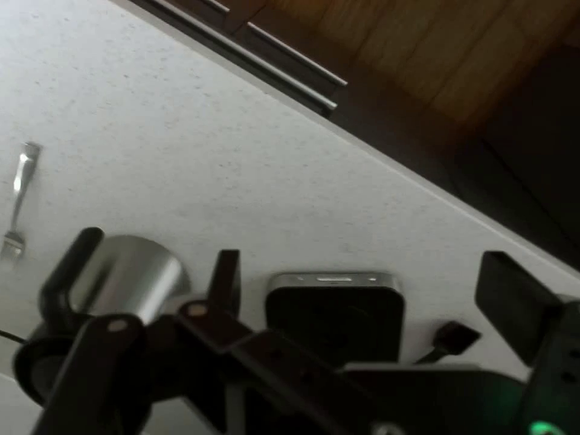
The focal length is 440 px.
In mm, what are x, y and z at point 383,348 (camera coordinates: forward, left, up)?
(570, -119, -168)

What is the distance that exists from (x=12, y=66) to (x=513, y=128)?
1.14 metres

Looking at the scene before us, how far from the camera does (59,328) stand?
1.375 feet

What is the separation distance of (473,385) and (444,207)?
43.6 cm

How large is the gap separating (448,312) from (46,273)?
0.54 metres

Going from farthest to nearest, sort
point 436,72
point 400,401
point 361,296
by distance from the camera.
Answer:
point 436,72 → point 361,296 → point 400,401

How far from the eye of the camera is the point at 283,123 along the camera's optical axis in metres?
0.47

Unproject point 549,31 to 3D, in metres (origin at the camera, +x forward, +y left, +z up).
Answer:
(1.227, -0.699, 0.502)

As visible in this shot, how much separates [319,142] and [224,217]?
0.481ft

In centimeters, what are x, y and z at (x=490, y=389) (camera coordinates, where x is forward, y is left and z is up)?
(9.2, -4.1, -3.5)

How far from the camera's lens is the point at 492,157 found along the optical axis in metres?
1.19

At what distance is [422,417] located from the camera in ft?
0.28

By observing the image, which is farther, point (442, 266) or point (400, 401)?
point (442, 266)

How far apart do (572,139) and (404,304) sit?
0.67 metres

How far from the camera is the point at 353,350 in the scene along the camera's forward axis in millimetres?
575

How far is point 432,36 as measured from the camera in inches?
49.60

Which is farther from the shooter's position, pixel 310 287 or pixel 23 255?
pixel 23 255

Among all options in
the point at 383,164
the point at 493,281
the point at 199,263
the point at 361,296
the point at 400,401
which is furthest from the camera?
the point at 199,263

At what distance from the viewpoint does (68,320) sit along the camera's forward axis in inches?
16.51

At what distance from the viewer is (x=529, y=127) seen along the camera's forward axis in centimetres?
112.1

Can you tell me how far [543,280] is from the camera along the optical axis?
54.4 centimetres

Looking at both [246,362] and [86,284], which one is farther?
[86,284]

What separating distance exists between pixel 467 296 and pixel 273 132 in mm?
319
